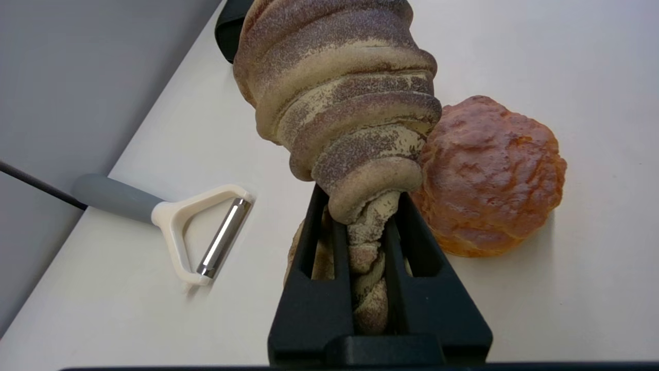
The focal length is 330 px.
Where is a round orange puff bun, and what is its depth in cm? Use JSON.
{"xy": [489, 174], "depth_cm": 12.4}
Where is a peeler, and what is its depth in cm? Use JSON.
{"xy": [195, 232], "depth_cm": 22.1}
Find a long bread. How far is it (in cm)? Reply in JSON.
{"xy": [340, 103], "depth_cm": 8.2}
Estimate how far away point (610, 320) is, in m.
0.140
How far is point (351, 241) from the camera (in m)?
0.088
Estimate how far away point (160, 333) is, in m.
0.193
